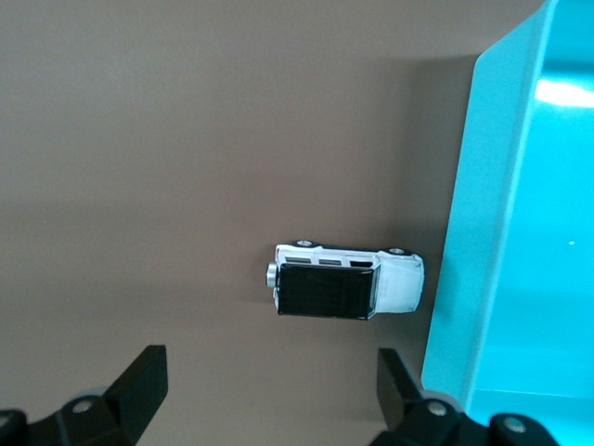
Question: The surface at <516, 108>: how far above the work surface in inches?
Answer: 3.1 in

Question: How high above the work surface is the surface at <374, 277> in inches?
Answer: 1.7 in

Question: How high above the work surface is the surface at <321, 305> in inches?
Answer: 1.9 in

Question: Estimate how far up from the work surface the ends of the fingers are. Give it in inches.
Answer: 6.2 in

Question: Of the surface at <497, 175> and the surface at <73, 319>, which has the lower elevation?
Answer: the surface at <73, 319>

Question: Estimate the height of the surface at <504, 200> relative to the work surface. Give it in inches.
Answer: 3.5 in

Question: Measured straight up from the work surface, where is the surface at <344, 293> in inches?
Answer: 1.9 in

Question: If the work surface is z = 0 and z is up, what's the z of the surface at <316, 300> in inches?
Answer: 1.9 in

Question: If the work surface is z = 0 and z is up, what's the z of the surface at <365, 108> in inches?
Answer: 0.0 in

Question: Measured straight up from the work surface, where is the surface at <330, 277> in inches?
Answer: 1.9 in

